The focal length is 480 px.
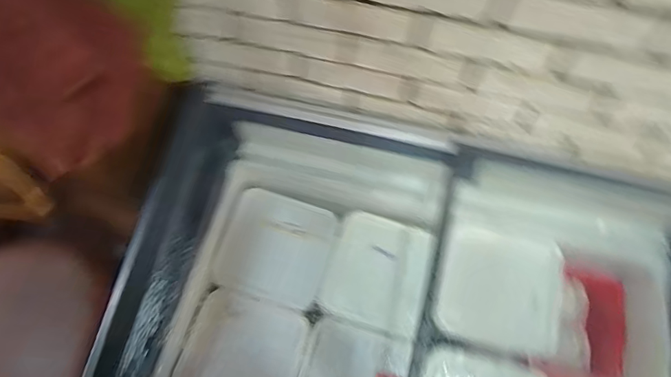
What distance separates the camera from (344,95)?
89.5cm

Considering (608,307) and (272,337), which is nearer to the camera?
(272,337)

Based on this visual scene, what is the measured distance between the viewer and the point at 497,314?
0.95 metres

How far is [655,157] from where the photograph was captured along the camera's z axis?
2.636 feet

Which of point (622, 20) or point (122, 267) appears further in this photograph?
point (122, 267)

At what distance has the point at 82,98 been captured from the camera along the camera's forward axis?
0.62m

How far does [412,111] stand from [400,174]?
0.20 m

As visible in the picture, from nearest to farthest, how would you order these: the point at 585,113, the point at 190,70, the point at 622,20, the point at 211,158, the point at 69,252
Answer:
the point at 622,20, the point at 585,113, the point at 190,70, the point at 211,158, the point at 69,252

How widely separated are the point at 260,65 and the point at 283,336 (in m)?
0.53

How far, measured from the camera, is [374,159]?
1.02 m

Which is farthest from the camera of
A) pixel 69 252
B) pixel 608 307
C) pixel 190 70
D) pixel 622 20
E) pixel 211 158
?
pixel 69 252

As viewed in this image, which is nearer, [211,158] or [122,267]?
[122,267]

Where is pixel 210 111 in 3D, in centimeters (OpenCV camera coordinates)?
(-24.0, -14.7, 91.8)

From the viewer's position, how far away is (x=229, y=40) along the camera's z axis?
2.702 ft

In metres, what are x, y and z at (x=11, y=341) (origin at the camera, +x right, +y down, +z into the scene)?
(-0.840, 0.396, 1.242)

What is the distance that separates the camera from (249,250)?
3.336 feet

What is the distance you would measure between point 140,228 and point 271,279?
29.8cm

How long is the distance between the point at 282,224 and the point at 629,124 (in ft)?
2.16

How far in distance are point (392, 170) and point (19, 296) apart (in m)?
1.02

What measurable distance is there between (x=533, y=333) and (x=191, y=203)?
0.71 metres

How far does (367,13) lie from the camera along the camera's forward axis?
0.71 m

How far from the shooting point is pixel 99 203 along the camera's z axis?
1335 mm

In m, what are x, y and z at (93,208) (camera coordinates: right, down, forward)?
(-0.668, 0.056, 1.326)
